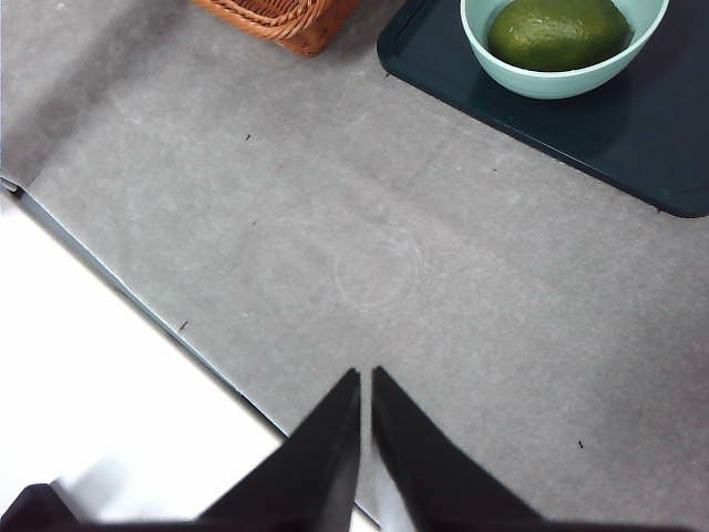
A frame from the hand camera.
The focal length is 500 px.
- Not the pixel distance, the real one: how far is the surface at (635, 24) from the avocado located at (558, 31), in mm? Roughly is fine.
- Approximately 55 mm.
- is the avocado located at (558, 31) closer than 730 mm to the camera
- Yep.
- Say how far the surface at (694, 235) is from the surface at (199, 293). I need it in mm. Roughly is fine.
- Approximately 329 mm.
- How far is the surface at (522, 299) from the surface at (666, 510), in mm? Roughly is fine.
- Approximately 132 mm.
- The surface at (314, 282) to the surface at (464, 135), how far, in mm? Roughly is fine.
- Approximately 150 mm.
- How big is the depth gap between the surface at (199, 293) and the surface at (635, 24), in mm? Roughly is fine.
- Approximately 58 mm.
- Depth estimate for the surface at (314, 282), please. I need it in mm. Roughly is fine.
- Approximately 350 mm.
